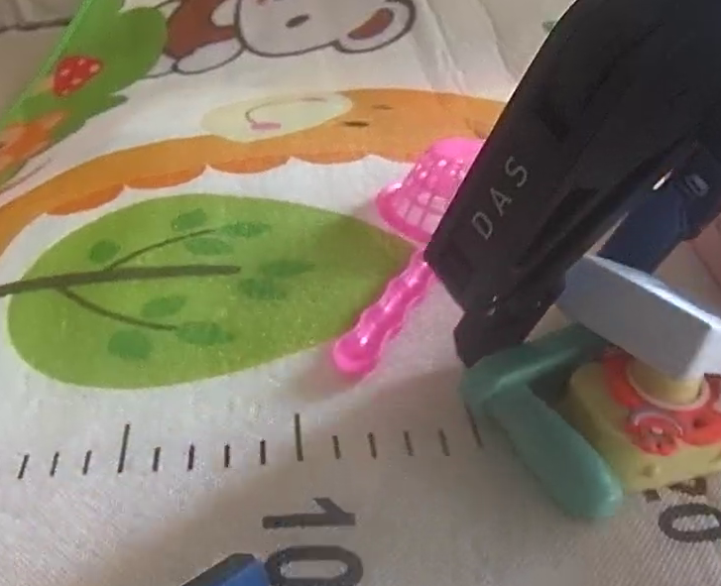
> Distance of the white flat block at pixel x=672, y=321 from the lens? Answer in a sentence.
The white flat block at pixel x=672, y=321 appears at a camera distance of 16.4 cm.
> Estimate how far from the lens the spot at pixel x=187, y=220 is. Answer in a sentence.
From where the picture was taken, the spot at pixel x=187, y=220 is about 32.2 cm away.
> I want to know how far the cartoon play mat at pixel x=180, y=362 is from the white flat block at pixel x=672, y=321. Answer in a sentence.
As the crow flies, the cartoon play mat at pixel x=180, y=362 to the white flat block at pixel x=672, y=321 is 15.0 cm.
